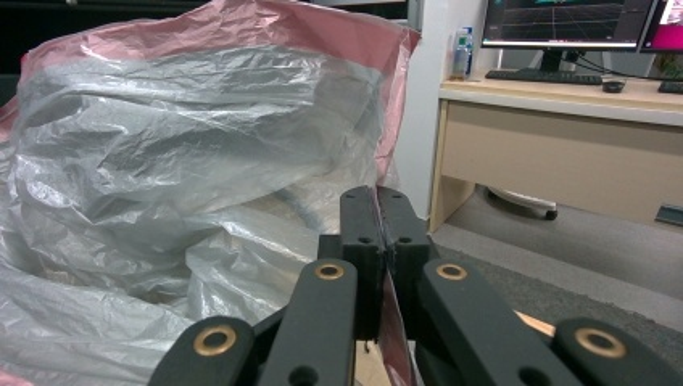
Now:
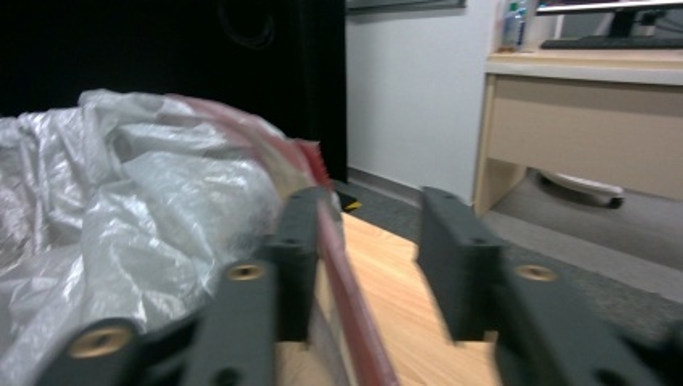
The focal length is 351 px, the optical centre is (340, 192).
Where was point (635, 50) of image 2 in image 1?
[562, 84]
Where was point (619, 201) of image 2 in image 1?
[554, 214]
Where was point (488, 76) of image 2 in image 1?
[442, 101]
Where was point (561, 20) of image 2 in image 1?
[502, 52]
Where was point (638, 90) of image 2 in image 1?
[565, 119]
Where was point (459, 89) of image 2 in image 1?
[416, 111]
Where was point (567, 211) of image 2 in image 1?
[511, 223]
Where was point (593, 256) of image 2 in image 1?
[534, 264]
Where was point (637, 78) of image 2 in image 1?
[564, 109]
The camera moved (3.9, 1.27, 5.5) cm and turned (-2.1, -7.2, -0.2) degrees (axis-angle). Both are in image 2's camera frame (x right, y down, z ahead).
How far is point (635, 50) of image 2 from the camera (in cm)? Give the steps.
In image 1: (562, 84)
Lens distortion: small
Without the rotation = (562, 84) rotated by (2.1, 7.2, 0.2) degrees = (633, 59)
Shift in y = 59 - 50 = 9 px, too small to triangulate
Estimated depth ~ 119.5 cm
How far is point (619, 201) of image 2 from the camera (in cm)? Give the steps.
In image 1: (554, 214)
Lens distortion: small
Without the rotation = (554, 214) rotated by (2.1, 7.2, 0.2) degrees = (619, 203)
Shift in y = 203 - 201 = 2 px, too small to triangulate
Estimated depth ~ 164.2 cm
